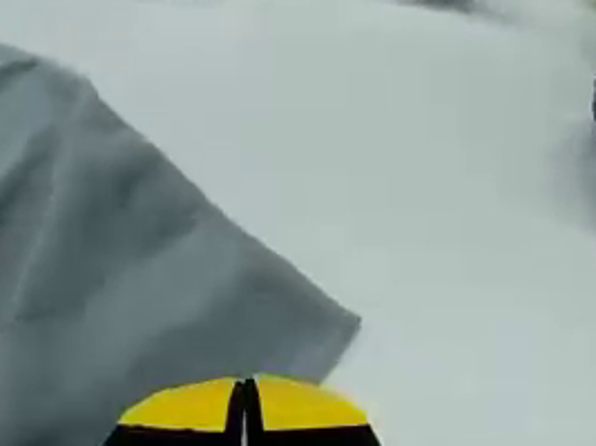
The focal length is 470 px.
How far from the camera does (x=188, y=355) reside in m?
0.190

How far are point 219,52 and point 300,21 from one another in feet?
0.245

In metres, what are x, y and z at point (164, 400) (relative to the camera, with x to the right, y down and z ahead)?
(-0.027, 0.038, 0.091)

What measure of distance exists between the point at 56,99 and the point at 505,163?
1.016 feet

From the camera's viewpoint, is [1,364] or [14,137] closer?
[1,364]

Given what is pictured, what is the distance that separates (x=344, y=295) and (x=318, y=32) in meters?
0.225

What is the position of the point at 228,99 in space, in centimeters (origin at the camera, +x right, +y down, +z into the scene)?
(-4.4, -8.0, 29.7)

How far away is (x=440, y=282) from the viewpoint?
0.680 feet

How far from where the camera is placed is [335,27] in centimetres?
34.8

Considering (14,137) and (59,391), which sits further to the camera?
(14,137)

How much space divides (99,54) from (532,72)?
342 millimetres

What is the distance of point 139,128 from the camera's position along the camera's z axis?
0.282 m

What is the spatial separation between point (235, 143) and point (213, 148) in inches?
0.52

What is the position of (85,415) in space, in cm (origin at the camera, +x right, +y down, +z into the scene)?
(-8.4, 8.3, 17.0)

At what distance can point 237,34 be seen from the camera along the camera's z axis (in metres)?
0.349

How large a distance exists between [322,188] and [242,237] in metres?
0.050

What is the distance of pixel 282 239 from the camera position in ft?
0.741

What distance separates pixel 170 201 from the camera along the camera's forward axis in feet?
0.796

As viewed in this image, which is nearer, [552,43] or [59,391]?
[59,391]

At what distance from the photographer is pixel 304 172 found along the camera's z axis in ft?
0.828

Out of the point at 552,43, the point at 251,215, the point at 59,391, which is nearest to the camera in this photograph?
the point at 59,391

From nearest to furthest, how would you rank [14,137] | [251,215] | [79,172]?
[251,215], [79,172], [14,137]

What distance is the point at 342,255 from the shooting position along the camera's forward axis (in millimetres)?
219
